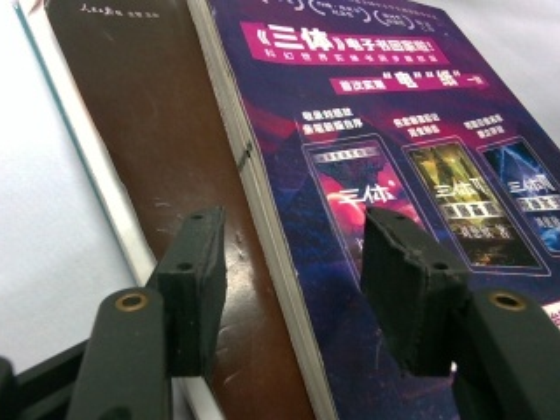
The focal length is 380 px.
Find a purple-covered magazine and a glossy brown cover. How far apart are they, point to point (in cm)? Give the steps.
Purple-covered magazine: pixel (394, 126), depth ≈ 16.2 cm
Glossy brown cover: pixel (128, 42), depth ≈ 15.4 cm
Gap across the image ≈ 11.5 cm
Depth gap = 16.2 - 15.4 = 0.8 cm
Total distance = √(gap across the image² + depth gap²) = √(11.5² + 0.8²) = 11.5 cm
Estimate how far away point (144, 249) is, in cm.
10.9
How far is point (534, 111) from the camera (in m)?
0.25
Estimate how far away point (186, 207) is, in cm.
12.2
